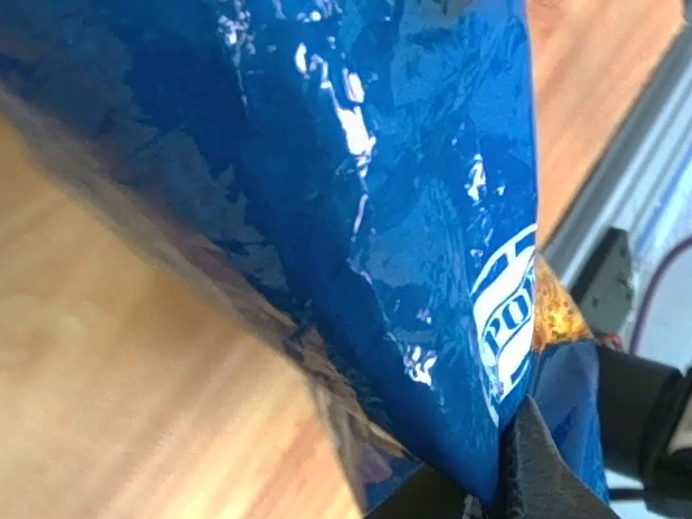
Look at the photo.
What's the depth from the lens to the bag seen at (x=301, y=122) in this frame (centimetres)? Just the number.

7.9

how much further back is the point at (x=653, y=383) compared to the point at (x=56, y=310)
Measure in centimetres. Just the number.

19.1

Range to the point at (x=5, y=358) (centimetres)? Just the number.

20.0

